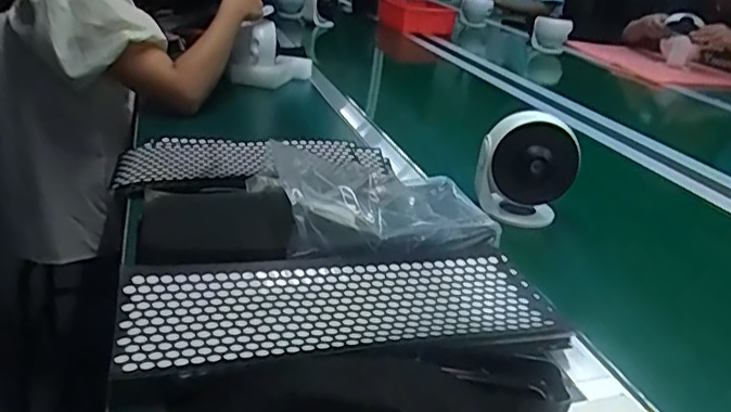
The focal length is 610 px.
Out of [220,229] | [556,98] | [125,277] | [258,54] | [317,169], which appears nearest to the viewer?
[125,277]

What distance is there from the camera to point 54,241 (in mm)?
1305

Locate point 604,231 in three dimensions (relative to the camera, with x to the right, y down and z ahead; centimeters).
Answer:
(32.8, 3.5, 83.1)

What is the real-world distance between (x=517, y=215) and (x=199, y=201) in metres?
0.383

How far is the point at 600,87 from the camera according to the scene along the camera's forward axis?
1.882m

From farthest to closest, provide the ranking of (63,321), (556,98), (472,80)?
(472,80) → (556,98) → (63,321)

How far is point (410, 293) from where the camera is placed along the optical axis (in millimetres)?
546

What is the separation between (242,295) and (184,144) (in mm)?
374

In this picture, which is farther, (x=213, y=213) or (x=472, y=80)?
(x=472, y=80)

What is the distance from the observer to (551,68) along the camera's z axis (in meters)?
1.901

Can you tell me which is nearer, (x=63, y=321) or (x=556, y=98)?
(x=63, y=321)

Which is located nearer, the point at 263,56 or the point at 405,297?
the point at 405,297

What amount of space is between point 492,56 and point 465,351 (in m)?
2.524

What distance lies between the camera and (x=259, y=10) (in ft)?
3.540

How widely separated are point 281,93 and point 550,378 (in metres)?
0.903

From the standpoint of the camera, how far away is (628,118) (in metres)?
1.889

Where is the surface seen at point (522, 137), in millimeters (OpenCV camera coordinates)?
(185, -81, 716)

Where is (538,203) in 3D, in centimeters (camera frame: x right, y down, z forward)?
(21.4, -0.3, 74.8)

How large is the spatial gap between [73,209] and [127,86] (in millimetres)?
346

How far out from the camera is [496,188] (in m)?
0.769

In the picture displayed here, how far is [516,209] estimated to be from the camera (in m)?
0.760

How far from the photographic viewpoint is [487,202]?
0.771m

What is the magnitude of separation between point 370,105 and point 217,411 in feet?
6.723
